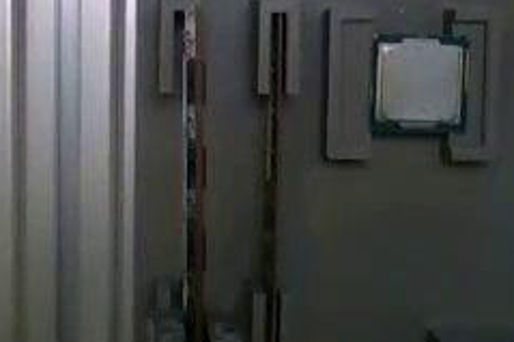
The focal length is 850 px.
Q1. Determine whether the square silver processor is narrower than 2 cm.
A1. no

Q2. From where this photo was taken, how far away is the square silver processor? [centimetres] Digits only.
A2. 31.8

